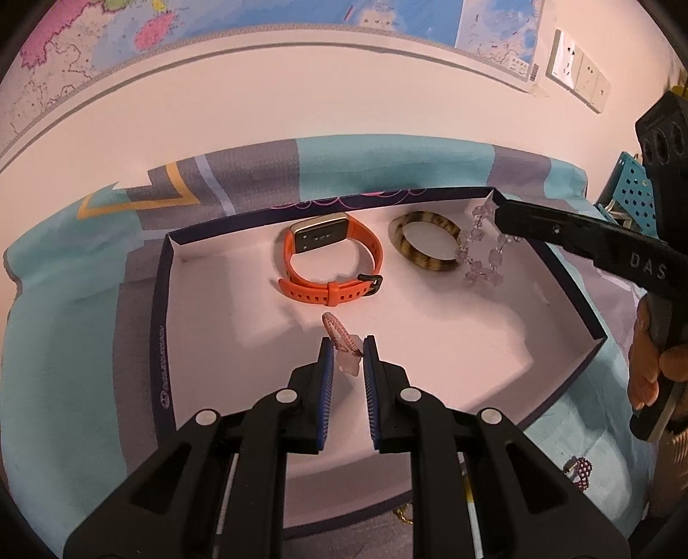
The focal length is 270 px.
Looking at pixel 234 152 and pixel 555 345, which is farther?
pixel 234 152

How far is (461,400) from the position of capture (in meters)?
0.134

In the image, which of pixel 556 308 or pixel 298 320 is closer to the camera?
pixel 298 320

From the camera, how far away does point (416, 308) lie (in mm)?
169

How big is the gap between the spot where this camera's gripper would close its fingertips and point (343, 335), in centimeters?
0.6

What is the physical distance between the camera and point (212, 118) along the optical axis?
17.8 cm

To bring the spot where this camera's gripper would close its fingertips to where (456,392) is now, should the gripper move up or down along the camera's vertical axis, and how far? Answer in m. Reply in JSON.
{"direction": "down", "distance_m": 0.034}

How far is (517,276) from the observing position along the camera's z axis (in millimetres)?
199

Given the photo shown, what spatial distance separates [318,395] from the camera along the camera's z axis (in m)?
0.079

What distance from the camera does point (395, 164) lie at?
25.4cm

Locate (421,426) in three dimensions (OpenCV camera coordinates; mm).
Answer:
(21, 42, 64)

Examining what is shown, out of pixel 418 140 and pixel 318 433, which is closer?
pixel 318 433

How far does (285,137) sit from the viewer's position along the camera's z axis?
0.218 metres

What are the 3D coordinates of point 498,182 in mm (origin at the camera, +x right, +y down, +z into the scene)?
(217, -136, 314)

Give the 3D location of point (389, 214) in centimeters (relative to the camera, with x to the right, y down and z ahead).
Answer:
(3.6, -5.2, 21.1)

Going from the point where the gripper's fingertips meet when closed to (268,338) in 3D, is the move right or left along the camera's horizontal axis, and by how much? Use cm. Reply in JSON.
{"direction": "left", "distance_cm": 4.5}

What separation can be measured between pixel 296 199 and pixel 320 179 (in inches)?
1.24

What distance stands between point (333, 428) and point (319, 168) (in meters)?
0.212

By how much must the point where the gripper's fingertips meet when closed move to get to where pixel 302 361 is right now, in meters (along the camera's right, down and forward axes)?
(-0.024, 0.012, 0.010)

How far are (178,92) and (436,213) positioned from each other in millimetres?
250

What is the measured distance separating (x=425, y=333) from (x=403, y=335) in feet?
0.049

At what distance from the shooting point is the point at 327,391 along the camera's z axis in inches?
3.39

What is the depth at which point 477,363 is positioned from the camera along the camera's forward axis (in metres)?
0.149

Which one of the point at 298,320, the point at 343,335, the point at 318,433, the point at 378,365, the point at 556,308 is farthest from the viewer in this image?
the point at 556,308

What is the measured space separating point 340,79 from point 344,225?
5.51 inches

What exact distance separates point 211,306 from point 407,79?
26.4 centimetres

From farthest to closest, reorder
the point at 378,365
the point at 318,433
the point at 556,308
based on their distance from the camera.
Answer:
the point at 556,308 → the point at 378,365 → the point at 318,433
